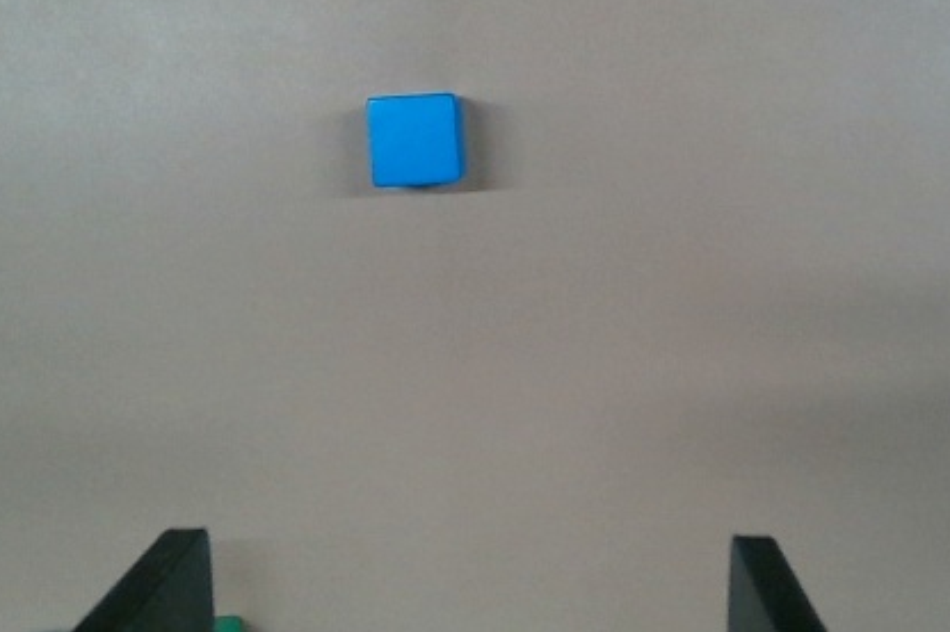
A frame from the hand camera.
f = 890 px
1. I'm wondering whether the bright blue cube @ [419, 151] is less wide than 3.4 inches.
yes
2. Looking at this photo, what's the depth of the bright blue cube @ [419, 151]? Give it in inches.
19.1 inches
